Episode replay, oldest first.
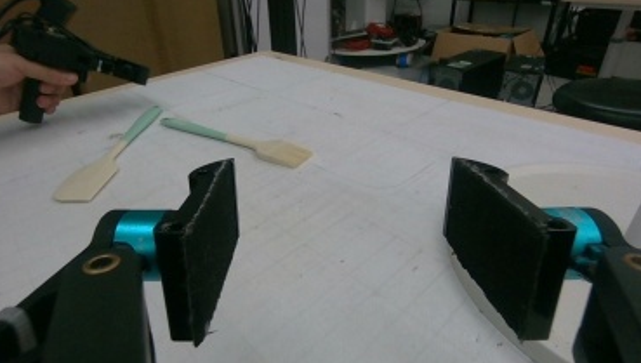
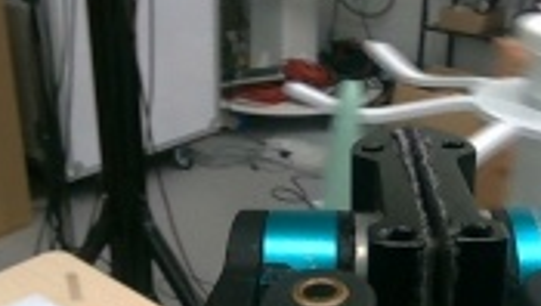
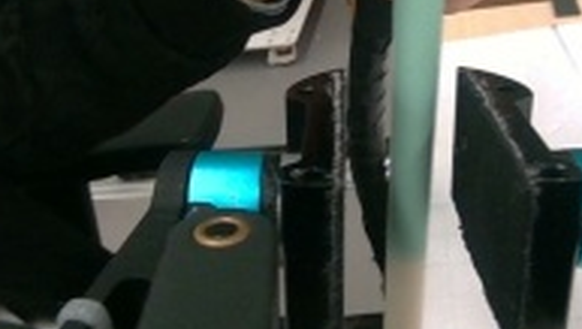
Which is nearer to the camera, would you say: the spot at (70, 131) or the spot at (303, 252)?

spot at (303, 252)

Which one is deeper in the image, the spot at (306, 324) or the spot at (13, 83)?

spot at (13, 83)

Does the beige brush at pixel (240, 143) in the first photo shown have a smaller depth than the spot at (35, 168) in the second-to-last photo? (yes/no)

yes

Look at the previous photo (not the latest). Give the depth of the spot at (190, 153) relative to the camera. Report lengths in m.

2.874

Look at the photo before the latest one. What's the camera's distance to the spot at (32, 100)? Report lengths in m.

2.270

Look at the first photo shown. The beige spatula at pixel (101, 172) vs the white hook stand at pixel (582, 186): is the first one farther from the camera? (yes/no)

yes

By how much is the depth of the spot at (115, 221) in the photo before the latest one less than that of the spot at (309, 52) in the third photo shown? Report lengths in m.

0.316

